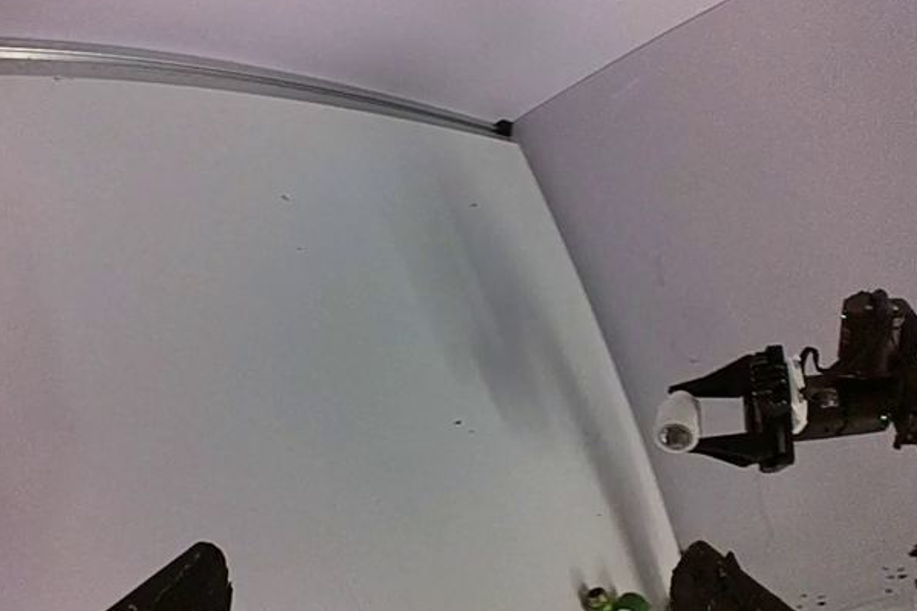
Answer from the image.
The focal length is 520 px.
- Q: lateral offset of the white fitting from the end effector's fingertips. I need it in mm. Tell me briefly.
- Should be 176 mm to the right.
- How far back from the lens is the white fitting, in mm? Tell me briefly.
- Roughly 386 mm from the viewpoint.
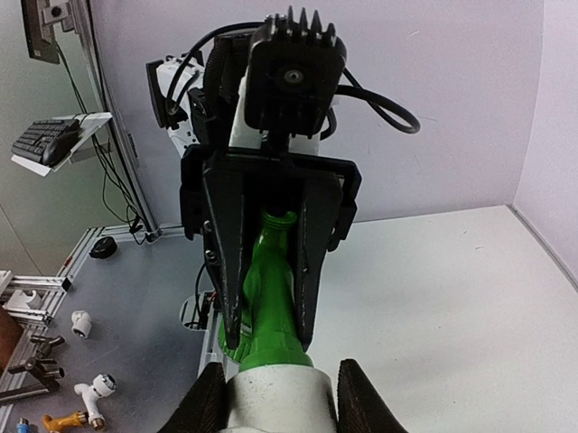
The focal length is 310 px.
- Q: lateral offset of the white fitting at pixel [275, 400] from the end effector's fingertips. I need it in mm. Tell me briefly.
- Should be 4 mm to the left.
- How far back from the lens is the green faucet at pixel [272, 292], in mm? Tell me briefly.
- Roughly 126 mm from the viewpoint.
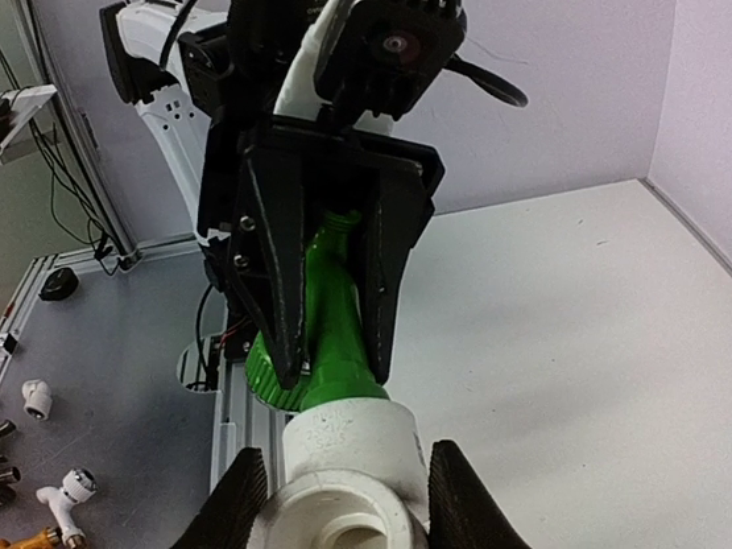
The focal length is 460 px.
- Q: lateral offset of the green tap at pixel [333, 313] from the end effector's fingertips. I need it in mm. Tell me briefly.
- Should be 7 mm to the left.
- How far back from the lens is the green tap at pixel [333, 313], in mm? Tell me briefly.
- Roughly 147 mm from the viewpoint.
